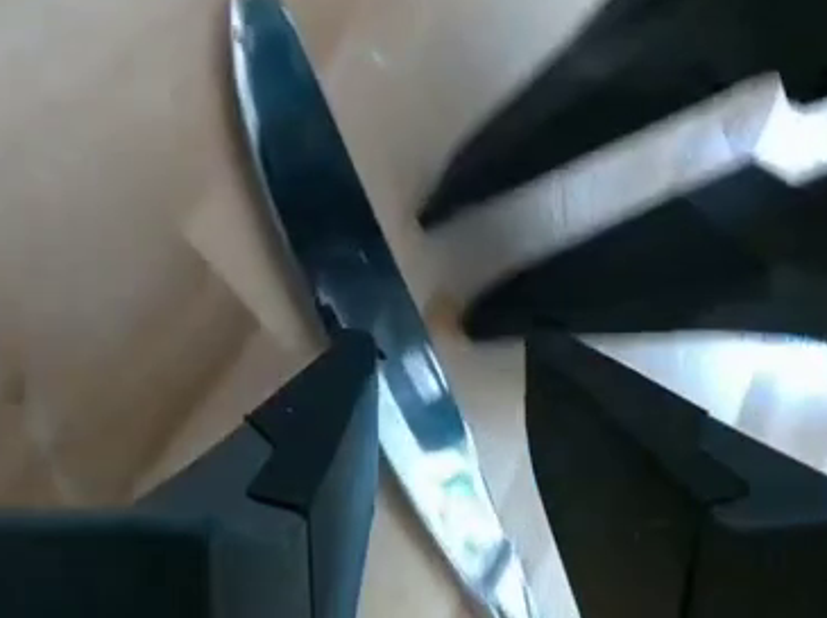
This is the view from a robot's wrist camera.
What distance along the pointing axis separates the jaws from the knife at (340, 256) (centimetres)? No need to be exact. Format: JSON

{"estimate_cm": 2}

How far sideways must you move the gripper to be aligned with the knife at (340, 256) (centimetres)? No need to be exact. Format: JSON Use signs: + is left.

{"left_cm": 2}

